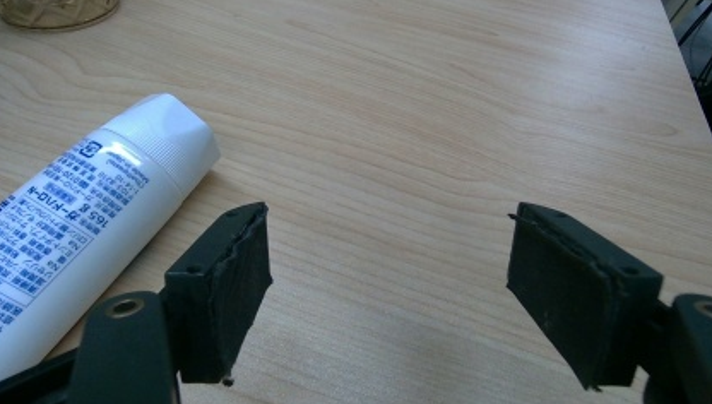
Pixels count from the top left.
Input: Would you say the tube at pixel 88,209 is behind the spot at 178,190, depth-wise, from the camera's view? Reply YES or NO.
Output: NO
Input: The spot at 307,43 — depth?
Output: about 0.242 m
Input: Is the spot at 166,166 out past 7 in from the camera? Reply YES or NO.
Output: NO
